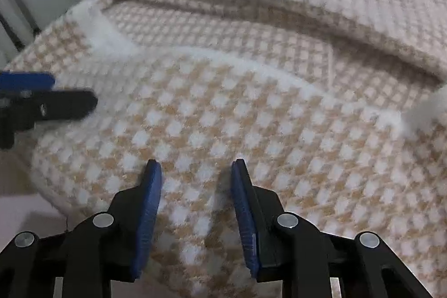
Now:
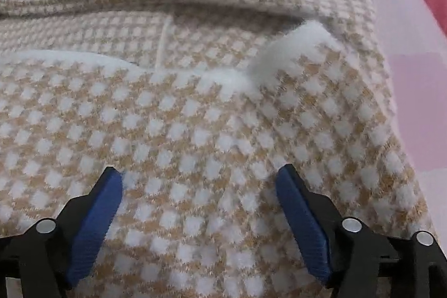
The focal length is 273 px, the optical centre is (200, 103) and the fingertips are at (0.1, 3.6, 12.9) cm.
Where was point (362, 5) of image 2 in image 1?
out of view
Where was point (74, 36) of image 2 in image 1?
[232, 41]
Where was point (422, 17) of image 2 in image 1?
out of view
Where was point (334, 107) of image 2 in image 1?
out of view
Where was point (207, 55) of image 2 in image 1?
[365, 93]
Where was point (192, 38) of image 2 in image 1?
[348, 72]
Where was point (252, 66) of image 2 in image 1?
[409, 112]
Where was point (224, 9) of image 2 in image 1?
[373, 50]
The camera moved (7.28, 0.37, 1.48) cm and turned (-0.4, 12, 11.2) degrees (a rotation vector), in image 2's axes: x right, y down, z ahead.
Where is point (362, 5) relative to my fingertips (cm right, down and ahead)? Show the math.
Match in image 1: out of view, so can't triangulate
Estimated depth ≈ 17.0 cm
Right of the camera ≈ 12.2 cm
Down from the camera ≈ -7.4 cm
Offset = (right, down, depth) - fingertips = (12.2, -7.4, 17.0) - (0.1, 3.6, 12.9) = (12.1, -11.0, 4.1) cm
Between the fingers? no
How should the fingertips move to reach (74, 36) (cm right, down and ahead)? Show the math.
Match in image 1: (232, 41)
Lens distortion: too large to triangulate
Estimated depth ≈ 20.1 cm
Right of the camera ≈ -10.2 cm
Down from the camera ≈ -5.5 cm
Offset = (right, down, depth) - fingertips = (-10.2, -5.5, 20.1) - (0.1, 3.6, 12.9) = (-10.3, -9.1, 7.2) cm
Between the fingers? no
